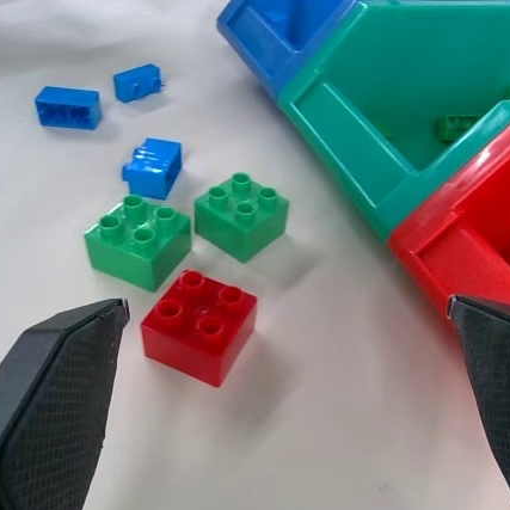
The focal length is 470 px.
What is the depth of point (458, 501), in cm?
14.8
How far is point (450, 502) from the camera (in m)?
0.147
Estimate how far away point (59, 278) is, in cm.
20.2
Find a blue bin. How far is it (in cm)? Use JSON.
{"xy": [274, 35], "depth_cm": 28.3}
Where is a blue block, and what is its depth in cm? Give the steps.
Position in the image: (62, 106)
Edges: (36, 105), (100, 110)
Apparent size = sqrt((100 - 36)**2 + (110 - 105)**2) = 64 px
Physical size ~ 3.6 cm
Depth = focal length * physical size / apparent size = 470 * 3.6 / 64 = 26.4 cm
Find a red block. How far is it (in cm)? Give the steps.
Position in the image: (197, 329)
Edges: (177, 370), (216, 282)
Apparent size = sqrt((216 - 177)**2 + (370 - 282)**2) = 96 px
Physical size ~ 3.5 cm
Depth = focal length * physical size / apparent size = 470 * 3.5 / 96 = 17.1 cm
